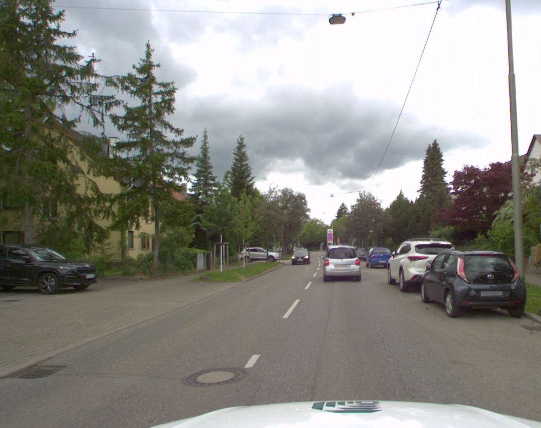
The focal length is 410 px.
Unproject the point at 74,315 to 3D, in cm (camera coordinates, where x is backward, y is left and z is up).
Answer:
(-1096, 466, -250)

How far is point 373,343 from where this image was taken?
20.8 feet

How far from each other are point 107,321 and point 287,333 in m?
4.74

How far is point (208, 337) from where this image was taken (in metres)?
7.63

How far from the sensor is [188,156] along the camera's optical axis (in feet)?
80.4

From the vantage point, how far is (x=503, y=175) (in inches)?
933

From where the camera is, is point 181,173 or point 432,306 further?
point 181,173

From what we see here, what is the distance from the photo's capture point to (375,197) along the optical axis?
179 ft

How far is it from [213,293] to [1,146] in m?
10.9

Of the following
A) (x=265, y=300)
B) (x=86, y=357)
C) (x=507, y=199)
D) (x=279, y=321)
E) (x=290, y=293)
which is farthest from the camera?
(x=507, y=199)

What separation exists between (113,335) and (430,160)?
59.5m

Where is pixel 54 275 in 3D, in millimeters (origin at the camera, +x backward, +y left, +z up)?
(-15359, 7104, -2124)

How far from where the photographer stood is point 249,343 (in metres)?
6.83

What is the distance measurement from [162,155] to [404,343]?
1779 cm

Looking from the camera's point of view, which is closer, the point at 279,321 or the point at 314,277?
the point at 279,321

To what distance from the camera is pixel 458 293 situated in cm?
797

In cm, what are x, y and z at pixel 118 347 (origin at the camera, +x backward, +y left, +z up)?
(-747, 252, -227)

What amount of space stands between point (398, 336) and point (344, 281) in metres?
11.1

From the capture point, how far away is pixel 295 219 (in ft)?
201

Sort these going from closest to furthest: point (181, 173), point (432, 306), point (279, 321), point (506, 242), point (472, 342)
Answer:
1. point (472, 342)
2. point (279, 321)
3. point (432, 306)
4. point (506, 242)
5. point (181, 173)

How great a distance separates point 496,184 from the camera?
25714 millimetres

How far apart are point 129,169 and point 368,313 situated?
1642 cm
